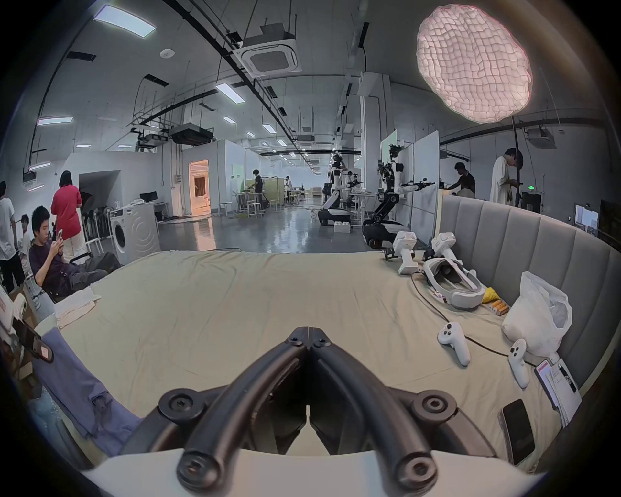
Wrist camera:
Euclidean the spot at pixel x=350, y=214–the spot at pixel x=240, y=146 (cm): 565.3
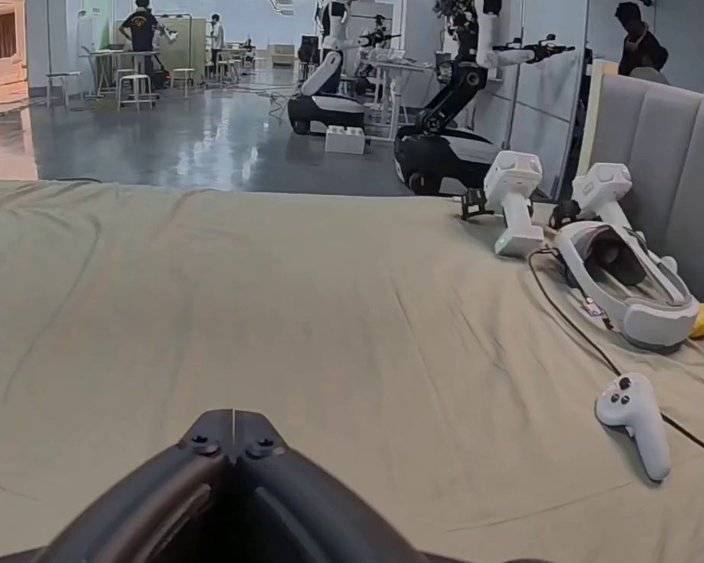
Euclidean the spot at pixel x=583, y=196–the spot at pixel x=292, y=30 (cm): 633.2
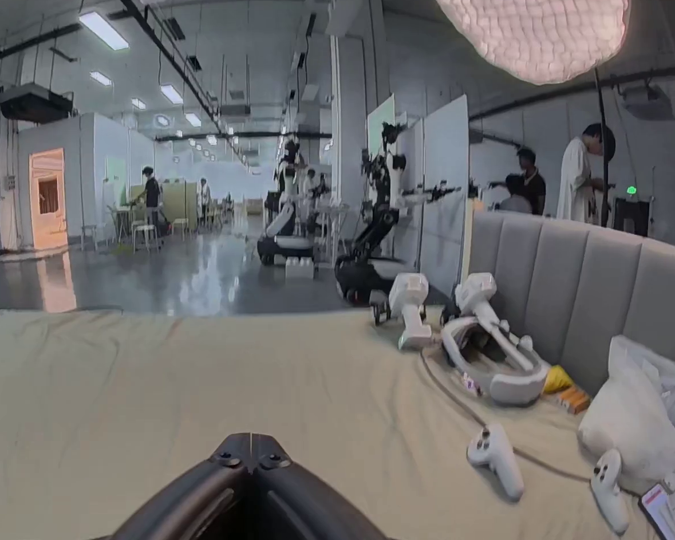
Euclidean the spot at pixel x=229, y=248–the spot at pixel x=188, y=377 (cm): 474.4
